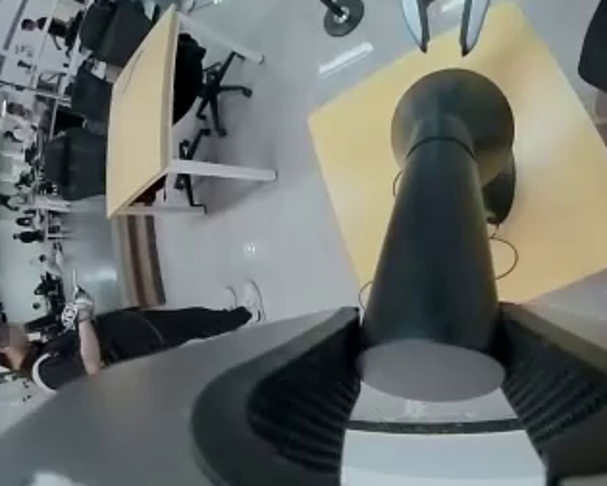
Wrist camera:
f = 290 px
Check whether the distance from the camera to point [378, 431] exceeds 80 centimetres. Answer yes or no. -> yes
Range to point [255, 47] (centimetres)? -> about 205.2 centimetres
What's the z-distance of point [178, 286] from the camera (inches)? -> about 121.5 inches
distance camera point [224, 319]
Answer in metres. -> about 2.053 metres
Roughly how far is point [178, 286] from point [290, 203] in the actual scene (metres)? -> about 1.782 metres
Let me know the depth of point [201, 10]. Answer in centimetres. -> about 265.9 centimetres
